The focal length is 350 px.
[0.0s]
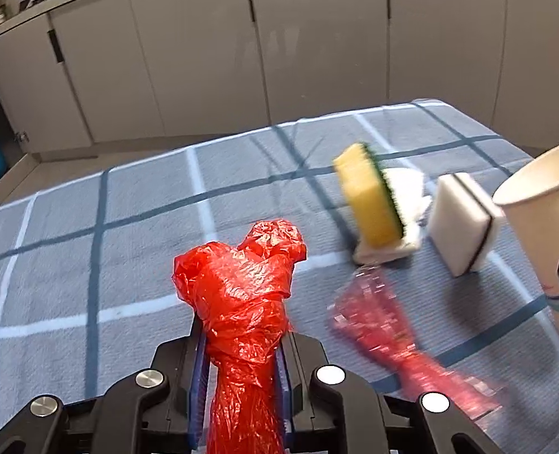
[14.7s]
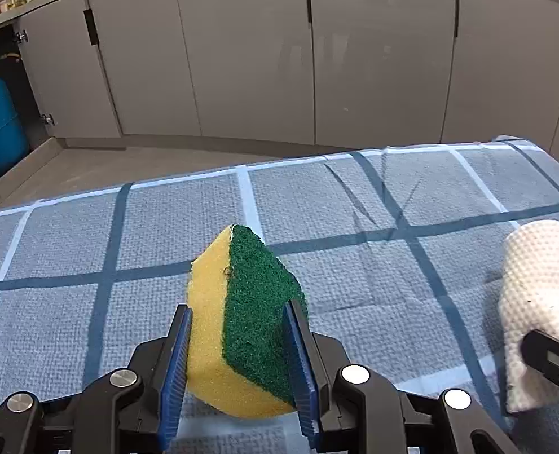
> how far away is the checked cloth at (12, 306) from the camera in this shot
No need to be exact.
About 0.19 m.
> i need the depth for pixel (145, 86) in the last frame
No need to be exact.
That's 1.16 m.
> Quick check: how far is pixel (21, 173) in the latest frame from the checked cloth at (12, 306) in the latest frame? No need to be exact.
It's about 1.54 m.
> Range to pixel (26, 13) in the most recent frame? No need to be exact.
Depth: 0.99 m.
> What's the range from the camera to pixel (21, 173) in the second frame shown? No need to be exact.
1.30 m, roughly.
